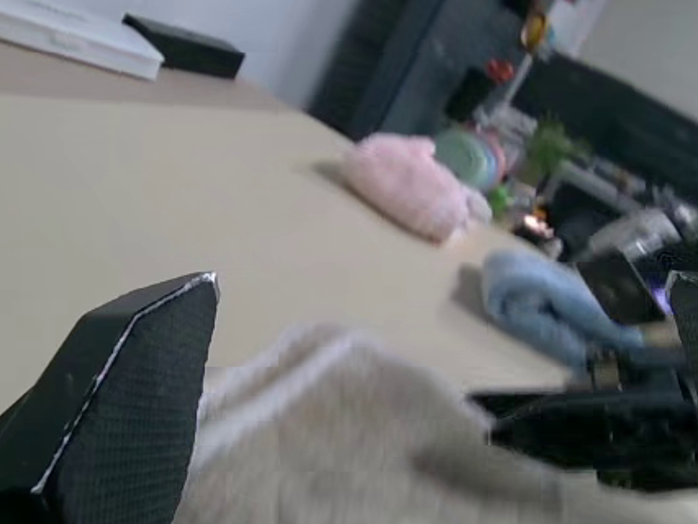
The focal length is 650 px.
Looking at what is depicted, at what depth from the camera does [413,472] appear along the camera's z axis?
0.26m

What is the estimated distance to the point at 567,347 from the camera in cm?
47.6

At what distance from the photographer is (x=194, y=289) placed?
0.310 ft

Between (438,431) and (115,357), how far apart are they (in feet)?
0.79

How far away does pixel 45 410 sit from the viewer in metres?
0.06

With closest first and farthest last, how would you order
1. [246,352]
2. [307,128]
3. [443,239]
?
[246,352], [443,239], [307,128]

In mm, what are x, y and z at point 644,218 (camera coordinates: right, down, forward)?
(137, -20, 292)

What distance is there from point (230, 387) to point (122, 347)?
7.82 inches

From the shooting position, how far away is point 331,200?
0.57 metres

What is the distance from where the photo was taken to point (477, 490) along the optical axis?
0.27 metres

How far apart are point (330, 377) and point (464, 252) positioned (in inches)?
13.67

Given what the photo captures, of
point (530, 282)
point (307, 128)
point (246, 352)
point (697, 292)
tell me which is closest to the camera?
point (697, 292)

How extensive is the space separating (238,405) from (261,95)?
61.4 cm

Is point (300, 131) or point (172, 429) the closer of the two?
point (172, 429)

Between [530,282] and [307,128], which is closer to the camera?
[530,282]

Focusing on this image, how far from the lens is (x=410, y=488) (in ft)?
0.83

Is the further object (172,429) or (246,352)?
(246,352)

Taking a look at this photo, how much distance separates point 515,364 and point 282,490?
257 mm

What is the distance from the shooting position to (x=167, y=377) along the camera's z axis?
0.08 m

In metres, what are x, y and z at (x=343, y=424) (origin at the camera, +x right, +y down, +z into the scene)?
(-0.002, 0.067, 0.270)

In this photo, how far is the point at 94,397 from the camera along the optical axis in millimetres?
66

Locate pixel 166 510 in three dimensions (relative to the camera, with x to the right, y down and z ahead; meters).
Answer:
(-0.023, 0.031, 0.083)

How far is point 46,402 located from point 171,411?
2.2 centimetres
